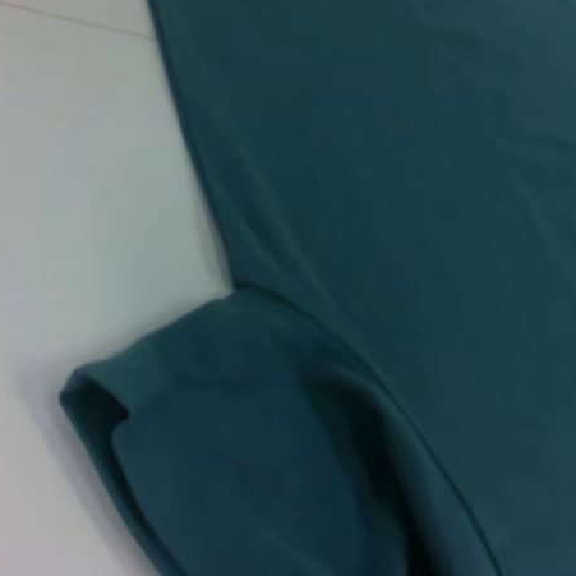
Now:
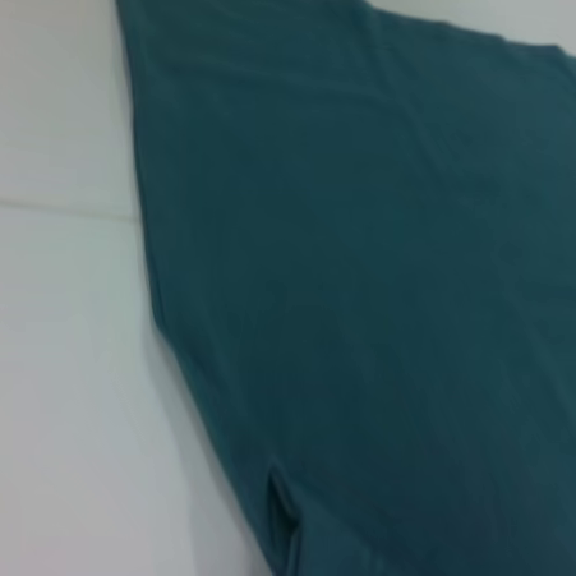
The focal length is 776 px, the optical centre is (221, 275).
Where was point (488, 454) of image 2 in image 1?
[479, 261]
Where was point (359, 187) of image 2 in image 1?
[356, 31]
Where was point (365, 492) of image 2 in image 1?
[379, 282]
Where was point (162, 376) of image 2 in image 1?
[195, 177]
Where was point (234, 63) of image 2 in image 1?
out of view
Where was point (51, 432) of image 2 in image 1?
[104, 213]
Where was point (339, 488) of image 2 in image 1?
[357, 278]
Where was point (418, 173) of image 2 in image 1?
[407, 24]
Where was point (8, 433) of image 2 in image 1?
[65, 211]
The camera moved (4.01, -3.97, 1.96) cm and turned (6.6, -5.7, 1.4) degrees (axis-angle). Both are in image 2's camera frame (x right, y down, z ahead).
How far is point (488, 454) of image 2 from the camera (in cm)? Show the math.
Same point in image 1: (479, 261)
Lens distortion: small
Corrected for the turn = (479, 261) rotated by (-6.6, 5.7, -1.4) degrees = (570, 344)
Shift in y = 344 - 454 = -110 px
Pixels from centre = 344 - 275 = 69 px
Depth = (focal length · move down - pixels from centre · move ahead) / shift = (776 · (-3.97) - 69 · 1.96) / (-110) = (-3080.72 - 135.24) / (-110) = -3215.96 / (-110) = 29.2 cm
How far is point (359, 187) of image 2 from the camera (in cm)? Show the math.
Same point in image 1: (356, 31)
Lens distortion: small
Corrected for the turn = (356, 31) rotated by (-6.6, 5.7, -1.4) degrees = (427, 118)
Shift in y = 118 - 187 = -69 px
Pixels from centre = 118 - 275 = -157 px
Depth = (focal length · move down - pixels from centre · move ahead) / shift = (776 · (-3.97) - (-157) · 1.96) / (-69) = (-3080.72 - (-307.72)) / (-69) = -2773 / (-69) = 40.2 cm
